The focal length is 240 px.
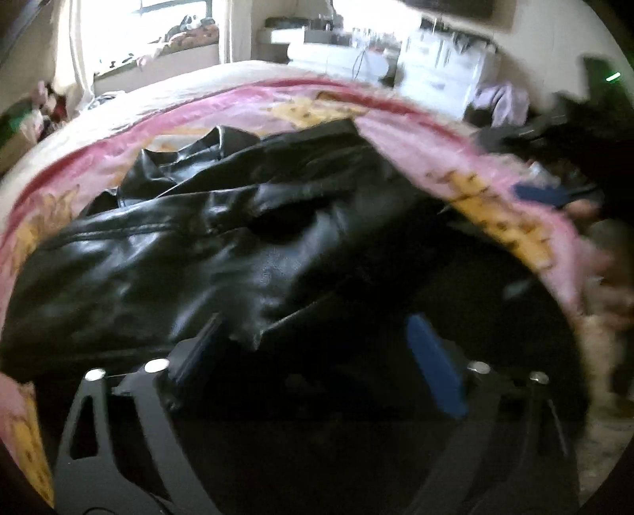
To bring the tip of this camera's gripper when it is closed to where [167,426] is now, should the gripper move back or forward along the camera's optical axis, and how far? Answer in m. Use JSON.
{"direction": "back", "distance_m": 0.089}

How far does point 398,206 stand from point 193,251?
17.9cm

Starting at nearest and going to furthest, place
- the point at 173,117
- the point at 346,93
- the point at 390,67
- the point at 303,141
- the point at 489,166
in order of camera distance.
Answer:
the point at 303,141 < the point at 489,166 < the point at 173,117 < the point at 346,93 < the point at 390,67

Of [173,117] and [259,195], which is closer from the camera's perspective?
[259,195]

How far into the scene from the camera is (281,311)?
0.499ft

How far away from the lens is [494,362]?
12.6cm

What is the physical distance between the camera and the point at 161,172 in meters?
0.23

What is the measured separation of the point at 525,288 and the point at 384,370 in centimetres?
15.7

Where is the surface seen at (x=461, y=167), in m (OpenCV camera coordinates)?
(0.229, -0.135, 0.321)

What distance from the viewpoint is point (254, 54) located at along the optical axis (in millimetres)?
1993

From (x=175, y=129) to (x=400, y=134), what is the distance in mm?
420

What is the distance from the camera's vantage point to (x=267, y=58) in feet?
6.83

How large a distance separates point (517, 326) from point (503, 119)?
47.18 inches

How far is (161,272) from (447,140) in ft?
1.67

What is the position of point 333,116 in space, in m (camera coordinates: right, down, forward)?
(0.031, -0.256, 0.408)

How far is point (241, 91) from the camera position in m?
0.53

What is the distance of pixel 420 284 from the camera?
17.4 cm

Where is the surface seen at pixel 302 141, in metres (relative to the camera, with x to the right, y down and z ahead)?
(-0.015, -0.120, 0.244)

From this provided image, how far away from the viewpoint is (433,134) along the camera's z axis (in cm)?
39.9

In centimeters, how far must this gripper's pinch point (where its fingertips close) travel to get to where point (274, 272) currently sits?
5.4

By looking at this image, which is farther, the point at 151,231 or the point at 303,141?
the point at 303,141

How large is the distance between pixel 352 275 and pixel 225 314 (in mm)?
93

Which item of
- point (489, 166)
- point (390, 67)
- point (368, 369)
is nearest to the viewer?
point (368, 369)

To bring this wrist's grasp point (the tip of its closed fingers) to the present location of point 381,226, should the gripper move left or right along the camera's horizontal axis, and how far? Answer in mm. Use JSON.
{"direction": "right", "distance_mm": 53}

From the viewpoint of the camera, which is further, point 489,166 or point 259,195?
point 489,166

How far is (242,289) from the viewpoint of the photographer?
6.43 inches

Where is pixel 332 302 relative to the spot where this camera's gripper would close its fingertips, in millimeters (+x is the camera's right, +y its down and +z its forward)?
(11, -3, 25)
